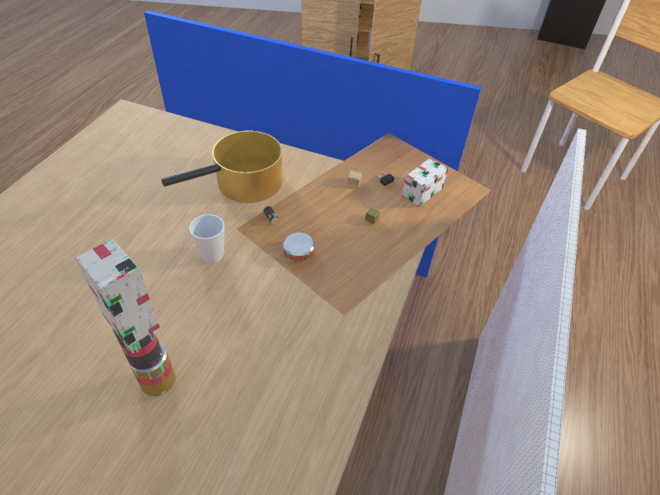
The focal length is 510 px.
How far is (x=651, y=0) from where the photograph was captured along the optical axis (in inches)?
90.27

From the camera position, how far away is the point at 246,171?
159.8 cm

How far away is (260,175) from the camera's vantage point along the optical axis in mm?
1440

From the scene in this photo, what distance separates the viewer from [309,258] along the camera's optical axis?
1.36 meters

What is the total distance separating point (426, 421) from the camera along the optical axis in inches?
70.80

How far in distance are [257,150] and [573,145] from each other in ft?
2.94

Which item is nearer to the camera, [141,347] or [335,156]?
[141,347]

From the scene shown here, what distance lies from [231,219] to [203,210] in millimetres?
89

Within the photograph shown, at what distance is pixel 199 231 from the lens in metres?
1.33

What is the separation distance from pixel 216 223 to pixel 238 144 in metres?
0.35

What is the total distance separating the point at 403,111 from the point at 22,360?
51.41 inches

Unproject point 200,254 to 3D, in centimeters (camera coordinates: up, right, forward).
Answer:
(-1.8, -33.5, 133.0)

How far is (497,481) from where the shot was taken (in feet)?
3.22

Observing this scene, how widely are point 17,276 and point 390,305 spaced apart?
0.94 m

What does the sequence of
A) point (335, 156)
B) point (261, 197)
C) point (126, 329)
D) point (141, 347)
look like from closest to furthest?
1. point (126, 329)
2. point (141, 347)
3. point (261, 197)
4. point (335, 156)

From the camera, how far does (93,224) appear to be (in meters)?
1.42

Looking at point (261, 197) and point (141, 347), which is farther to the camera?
point (261, 197)

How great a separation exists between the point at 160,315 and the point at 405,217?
72.4 centimetres

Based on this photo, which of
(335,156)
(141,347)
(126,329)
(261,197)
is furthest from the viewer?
(335,156)

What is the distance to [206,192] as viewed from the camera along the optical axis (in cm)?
152.9

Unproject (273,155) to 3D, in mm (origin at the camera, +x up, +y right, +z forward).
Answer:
(283, -174, 1581)

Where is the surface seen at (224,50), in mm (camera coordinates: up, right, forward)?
(699, -374, 1823)
